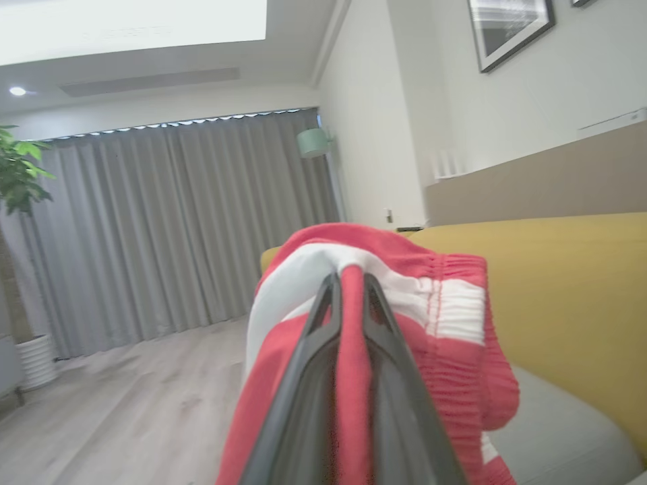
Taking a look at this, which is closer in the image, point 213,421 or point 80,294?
point 213,421

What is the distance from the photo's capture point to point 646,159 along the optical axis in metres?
0.734

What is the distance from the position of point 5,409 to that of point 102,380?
58.5cm

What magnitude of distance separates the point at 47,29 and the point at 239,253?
2.215 meters

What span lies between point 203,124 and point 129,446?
2.993m

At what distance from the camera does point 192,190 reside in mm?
3484

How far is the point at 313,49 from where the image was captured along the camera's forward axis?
10.098ft

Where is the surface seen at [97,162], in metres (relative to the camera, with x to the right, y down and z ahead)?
(-2.182, -0.771, 3.327)

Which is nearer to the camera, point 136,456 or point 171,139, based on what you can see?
point 136,456

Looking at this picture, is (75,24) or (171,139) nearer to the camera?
(75,24)

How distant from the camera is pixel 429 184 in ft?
6.082

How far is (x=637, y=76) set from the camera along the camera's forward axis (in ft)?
3.041

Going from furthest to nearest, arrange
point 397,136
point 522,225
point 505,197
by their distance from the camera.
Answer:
point 397,136 → point 505,197 → point 522,225

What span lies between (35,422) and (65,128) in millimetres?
2646

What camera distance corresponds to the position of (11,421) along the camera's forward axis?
196.9cm

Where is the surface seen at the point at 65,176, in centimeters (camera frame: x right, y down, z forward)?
(-245.0, -62.4, 327.0)

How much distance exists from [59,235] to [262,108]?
233.5 centimetres

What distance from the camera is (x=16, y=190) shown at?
8.080 ft

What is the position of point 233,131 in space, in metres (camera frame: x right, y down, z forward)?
(-0.937, -1.164, 3.580)

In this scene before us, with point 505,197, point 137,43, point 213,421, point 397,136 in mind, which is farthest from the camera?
point 137,43

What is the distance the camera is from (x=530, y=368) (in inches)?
31.75

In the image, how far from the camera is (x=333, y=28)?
2.619 meters

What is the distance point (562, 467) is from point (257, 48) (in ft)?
10.953
